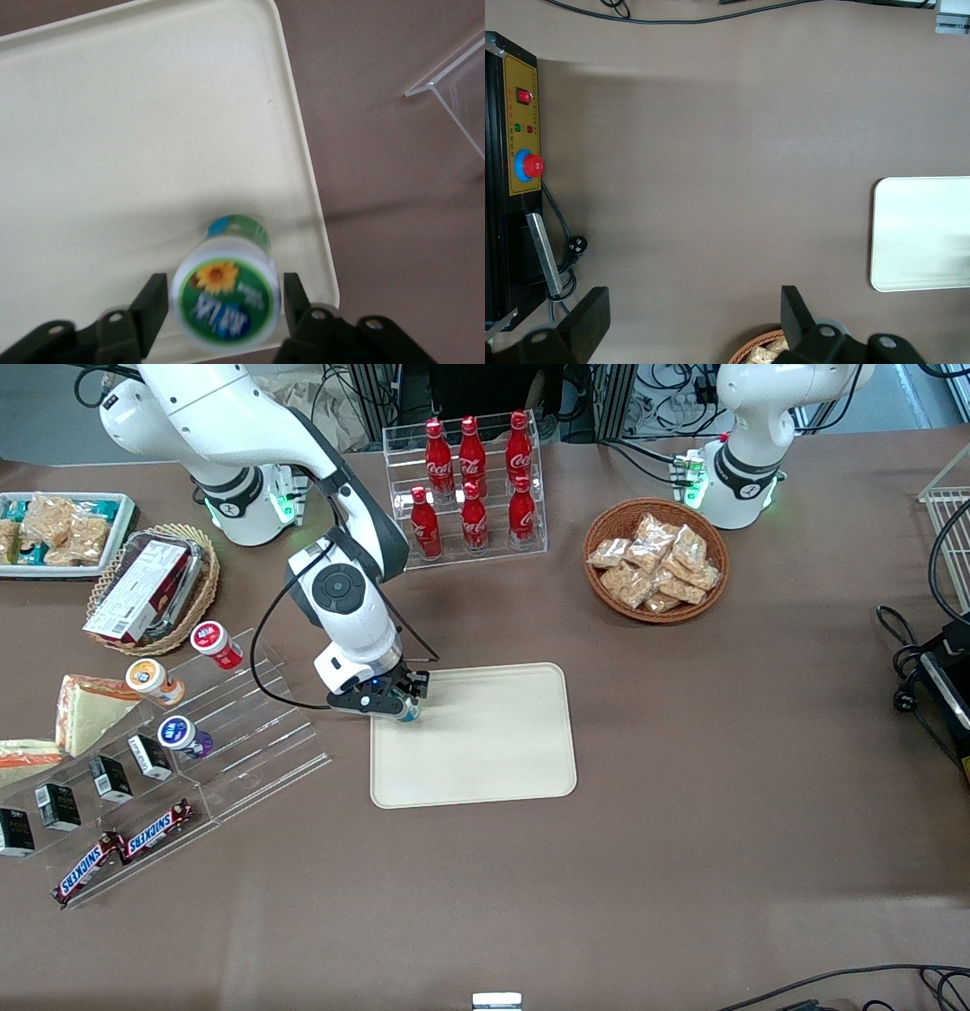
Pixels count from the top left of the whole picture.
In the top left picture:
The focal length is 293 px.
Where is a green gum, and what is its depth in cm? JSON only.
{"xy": [226, 299], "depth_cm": 13.3}
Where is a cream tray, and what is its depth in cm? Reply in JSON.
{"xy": [152, 113], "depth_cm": 21.9}
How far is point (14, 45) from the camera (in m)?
0.22
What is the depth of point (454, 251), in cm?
21.8
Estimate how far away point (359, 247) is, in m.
0.22
